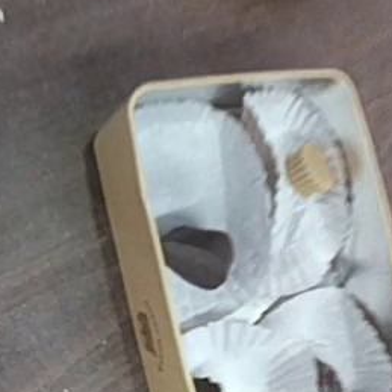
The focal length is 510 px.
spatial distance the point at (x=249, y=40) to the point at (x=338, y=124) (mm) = 69
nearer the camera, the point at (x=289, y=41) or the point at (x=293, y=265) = point at (x=293, y=265)
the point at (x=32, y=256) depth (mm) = 206
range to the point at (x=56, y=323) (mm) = 206
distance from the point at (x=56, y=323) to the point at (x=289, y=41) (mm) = 202
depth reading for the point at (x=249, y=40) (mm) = 275
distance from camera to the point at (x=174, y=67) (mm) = 251
